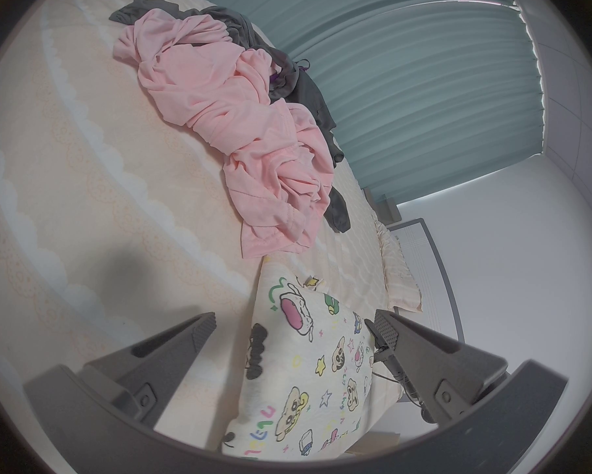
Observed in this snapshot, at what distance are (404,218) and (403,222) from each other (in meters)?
0.047

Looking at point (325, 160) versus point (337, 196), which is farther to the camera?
point (337, 196)

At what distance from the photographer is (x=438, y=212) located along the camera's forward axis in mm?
1350

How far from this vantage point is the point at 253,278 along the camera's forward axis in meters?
0.163

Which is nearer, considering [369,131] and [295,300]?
[295,300]

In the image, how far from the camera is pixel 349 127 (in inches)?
47.63

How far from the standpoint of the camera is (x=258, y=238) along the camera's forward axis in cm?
16.9

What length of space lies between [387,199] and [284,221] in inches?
75.58

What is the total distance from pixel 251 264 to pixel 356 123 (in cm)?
148.6

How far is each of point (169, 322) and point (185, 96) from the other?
0.603 ft

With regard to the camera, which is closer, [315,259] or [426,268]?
[315,259]

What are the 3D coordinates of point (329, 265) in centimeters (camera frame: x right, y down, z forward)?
(6.3, 5.4, 32.0)

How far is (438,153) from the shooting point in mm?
1180

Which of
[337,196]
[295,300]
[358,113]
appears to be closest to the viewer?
[295,300]

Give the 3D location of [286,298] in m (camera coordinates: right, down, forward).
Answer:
(-0.009, 0.054, 0.144)

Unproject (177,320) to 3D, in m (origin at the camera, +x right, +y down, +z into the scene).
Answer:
(-0.080, 0.057, 0.093)

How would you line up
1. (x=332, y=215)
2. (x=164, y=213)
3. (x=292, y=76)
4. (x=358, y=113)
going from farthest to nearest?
(x=358, y=113) > (x=332, y=215) > (x=292, y=76) > (x=164, y=213)

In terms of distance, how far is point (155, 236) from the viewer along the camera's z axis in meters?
0.096

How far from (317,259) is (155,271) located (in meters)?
0.237

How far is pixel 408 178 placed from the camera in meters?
1.492

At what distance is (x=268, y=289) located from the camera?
5.79 inches

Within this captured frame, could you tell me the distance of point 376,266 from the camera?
2.670 feet

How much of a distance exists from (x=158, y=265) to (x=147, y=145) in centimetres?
9.8
